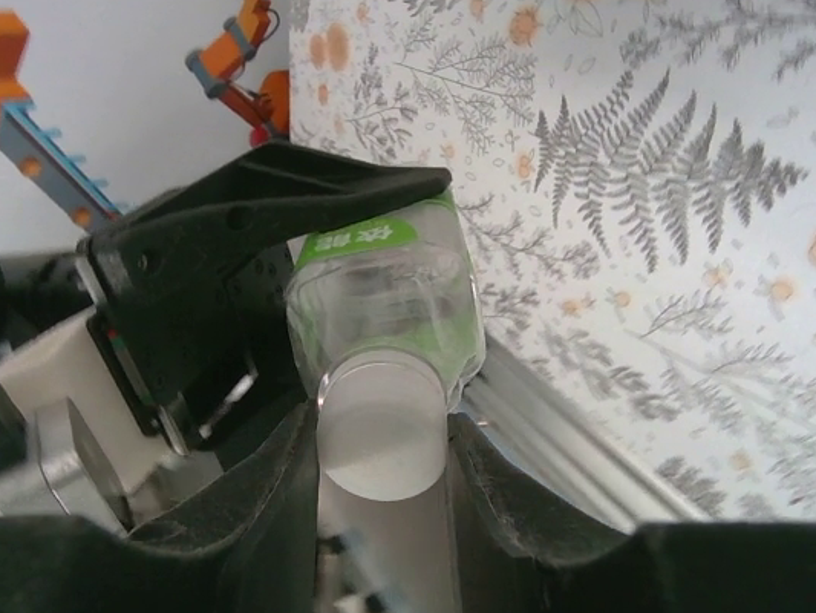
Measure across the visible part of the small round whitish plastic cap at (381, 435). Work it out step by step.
Physical span ≈ 3.5 cm
Endpoints: (381, 351), (381, 500)
Span in the image = 500 - 351 = 149 px
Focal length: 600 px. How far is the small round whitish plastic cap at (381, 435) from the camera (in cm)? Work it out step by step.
Distance = focal length · physical span / span in the image = 600 · 3.5 / 149 = 14.1 cm
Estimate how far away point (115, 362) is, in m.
0.196
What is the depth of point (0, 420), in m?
0.149
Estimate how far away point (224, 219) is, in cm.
19.1
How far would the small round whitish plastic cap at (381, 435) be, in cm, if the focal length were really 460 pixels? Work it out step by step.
Distance = focal length · physical span / span in the image = 460 · 3.5 / 149 = 10.8 cm
